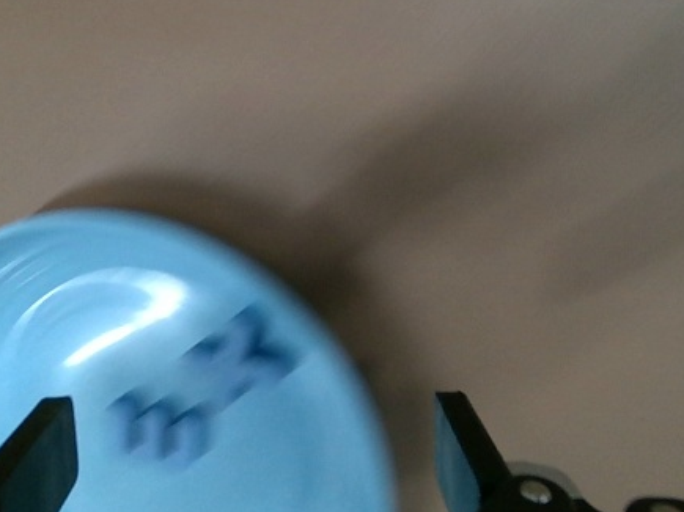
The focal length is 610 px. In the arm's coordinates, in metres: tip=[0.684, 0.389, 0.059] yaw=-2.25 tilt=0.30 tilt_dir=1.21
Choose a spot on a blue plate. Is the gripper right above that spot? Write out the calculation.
Blue plate: at (233, 442)
Spot straight below the gripper: (304, 328)
Offset right in the picture ≈ -0.028 m
Offset up in the picture ≈ -0.050 m
Picture right, in the arm's axes = (cos(yaw), sin(yaw)) = (cos(-2.25), sin(-2.25)) = (-0.628, -0.778)
Picture up, in the arm's axes = (-sin(yaw), cos(yaw)) = (0.778, -0.628)
Move = offset right · picture right + offset up · picture up = -0.028 · (-0.628, -0.778) + (-0.050) · (0.778, -0.628) = (-0.021, 0.053) m
New position = tip + move = (0.684, 0.389) + (-0.021, 0.053) = (0.663, 0.442) m
Length of the move = √((-0.021)² + 0.053²) = 0.057 m
Lined up (within 0.02 m)? 0.057 ≥ 0.02, so no
